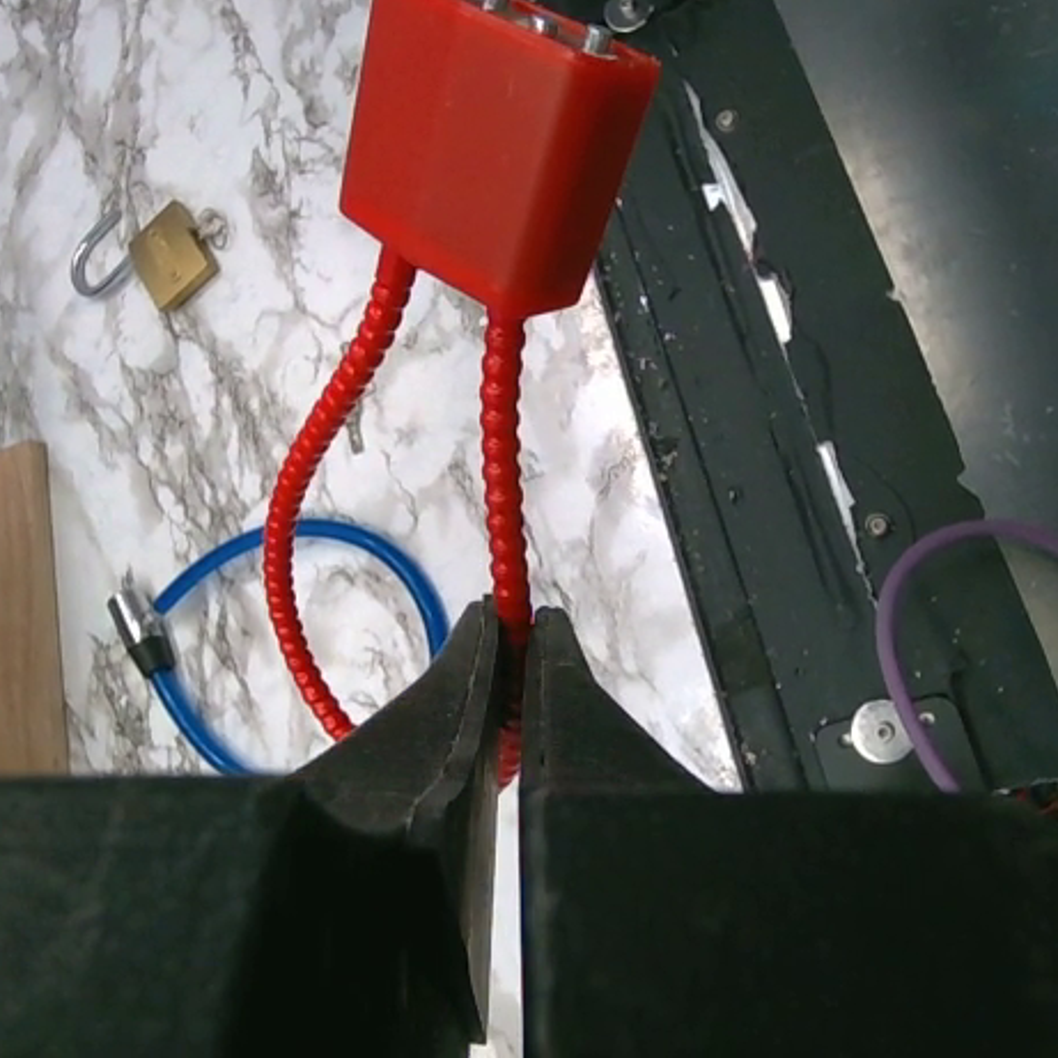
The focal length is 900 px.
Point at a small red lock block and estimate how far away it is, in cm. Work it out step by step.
Pixel: (494, 129)
Endpoints: (431, 272), (526, 4)
Size in pixels = √((526 − 431)² + (272 − 4)²) = 284 px
Physical size ≈ 3.2 cm
Distance from the camera = focal length × physical size ÷ size in pixels = 900 × 3.2 ÷ 284 = 10.1 cm
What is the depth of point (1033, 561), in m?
0.420
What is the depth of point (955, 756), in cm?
41.8
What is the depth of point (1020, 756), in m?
0.412
